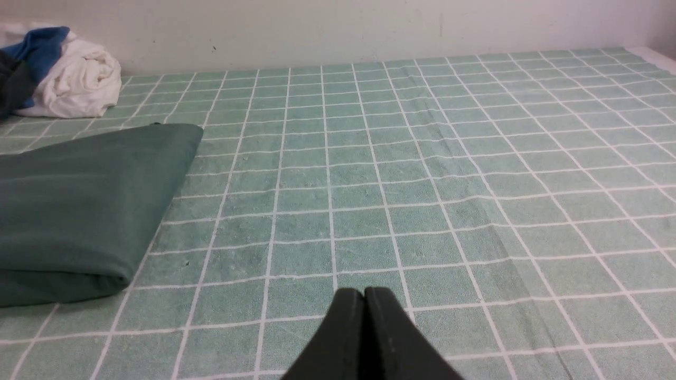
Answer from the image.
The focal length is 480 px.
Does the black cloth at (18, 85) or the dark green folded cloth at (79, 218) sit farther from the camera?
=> the black cloth
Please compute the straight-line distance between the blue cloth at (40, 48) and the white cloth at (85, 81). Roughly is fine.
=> Somewhere around 8 centimeters.
